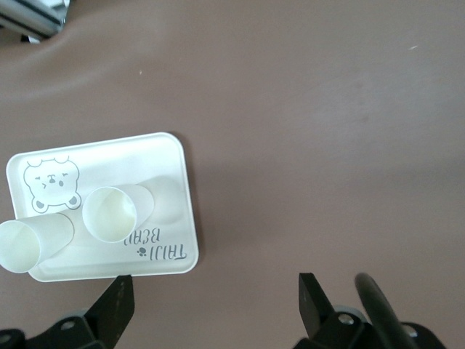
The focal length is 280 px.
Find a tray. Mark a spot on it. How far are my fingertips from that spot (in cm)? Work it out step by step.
Where the fingertips would meet: at (215, 278), depth ≈ 16.4 cm
Tray: at (51, 181), depth ≈ 46.2 cm
Ahead = object depth - fingertip depth = 46.2 - 16.4 = 29.8 cm
Right of the fingertips ≈ -29.3 cm
Down from the fingertips ≈ -5.0 cm
Distance = √(ahead² + right² + down²) = √(29.8² + (-29.3)² + (-5.0)²) = 42.1 cm
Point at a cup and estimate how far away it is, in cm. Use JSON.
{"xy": [115, 210], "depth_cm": 43.4}
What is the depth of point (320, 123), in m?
0.396
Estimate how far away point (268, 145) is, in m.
0.409
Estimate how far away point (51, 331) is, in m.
0.101
